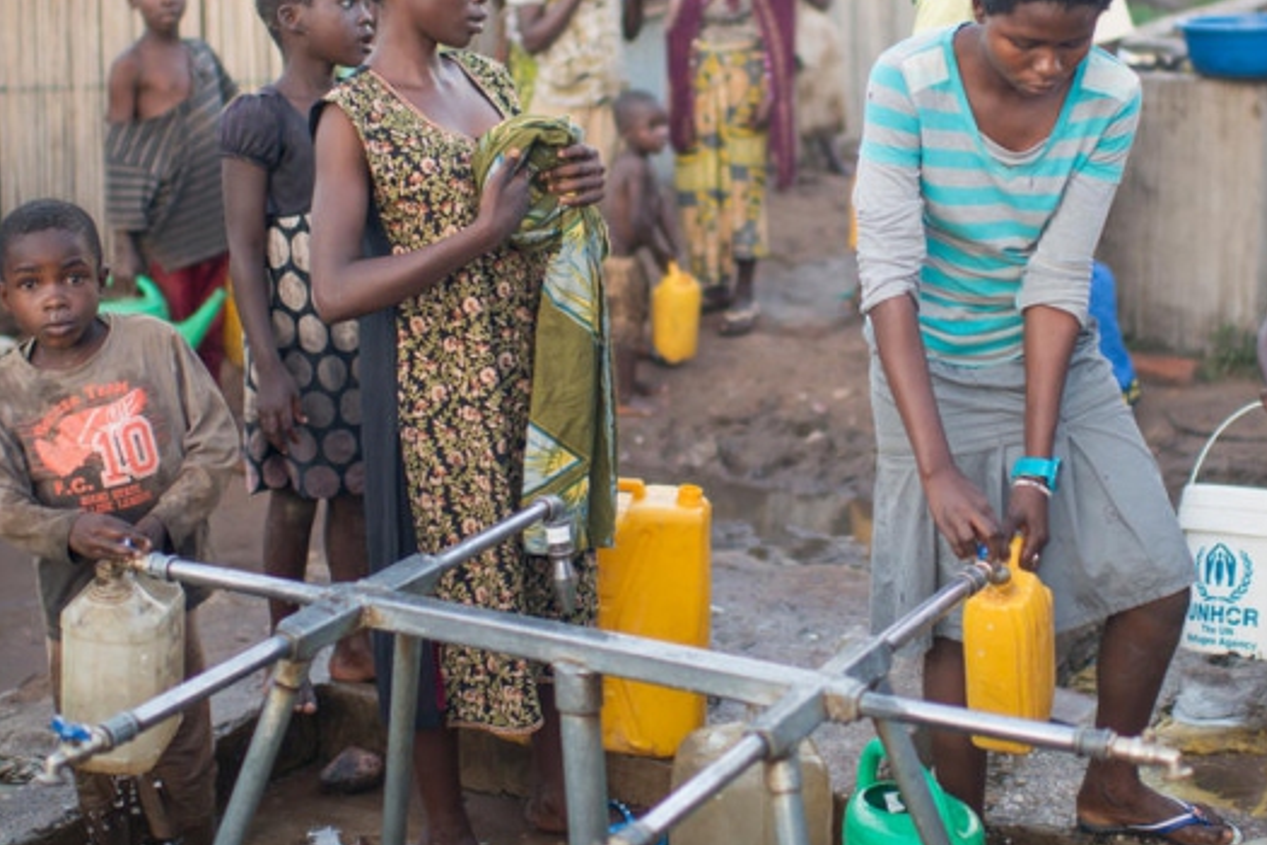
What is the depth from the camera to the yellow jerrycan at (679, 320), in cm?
757.4
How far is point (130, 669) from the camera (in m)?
3.260
